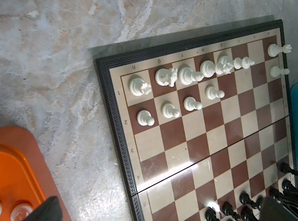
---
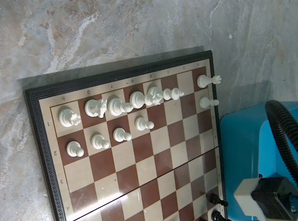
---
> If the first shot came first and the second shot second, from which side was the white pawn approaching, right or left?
right
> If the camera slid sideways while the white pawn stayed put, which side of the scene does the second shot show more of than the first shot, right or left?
right
